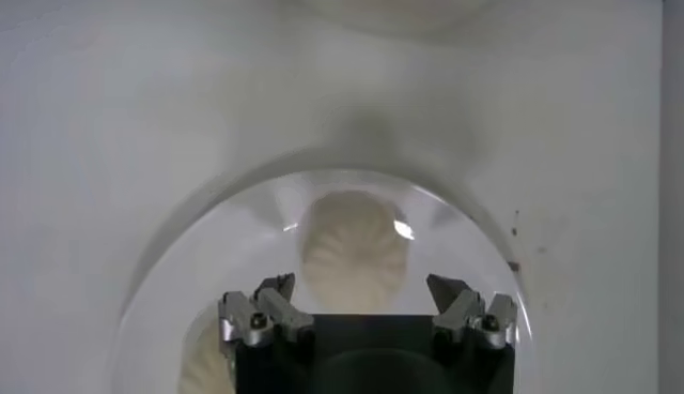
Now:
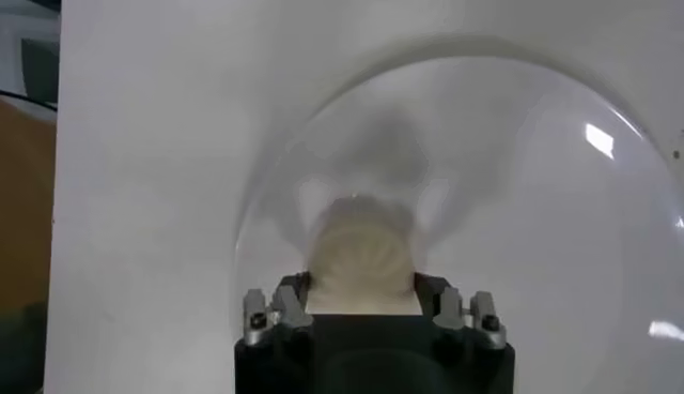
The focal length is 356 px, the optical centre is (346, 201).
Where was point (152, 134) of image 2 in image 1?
[20, 253]
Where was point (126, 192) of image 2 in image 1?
out of view
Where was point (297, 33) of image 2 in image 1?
[170, 150]
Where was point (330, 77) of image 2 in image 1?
[204, 188]
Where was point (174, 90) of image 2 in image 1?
[46, 209]
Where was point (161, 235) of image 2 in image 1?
[30, 355]
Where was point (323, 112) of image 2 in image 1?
[191, 226]
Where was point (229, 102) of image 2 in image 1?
[104, 216]
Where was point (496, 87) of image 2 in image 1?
[351, 191]
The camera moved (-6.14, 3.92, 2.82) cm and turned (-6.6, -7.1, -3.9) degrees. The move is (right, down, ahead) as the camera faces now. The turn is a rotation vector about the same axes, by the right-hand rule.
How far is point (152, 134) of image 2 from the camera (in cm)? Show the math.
Match in image 1: (20, 253)
Lens distortion: small
With the camera's turn undone = (20, 253) rotated by (6.6, 7.1, 3.9) degrees = (94, 190)
Disparity in x = 94 - 152 = -58 px
Pixels from centre = 94 - 346 = -252 px
Depth = (focal length * move right - pixels from centre * move ahead) / disparity = (356 * (-6.14) - (-252) * 2.82) / (-58) = (-2185.84 - (-710.64)) / (-58) = -1475.2 / (-58) = 25.4 cm
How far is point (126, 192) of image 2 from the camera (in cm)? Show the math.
Match in image 1: out of view, so can't triangulate
Depth ~ 25.3 cm
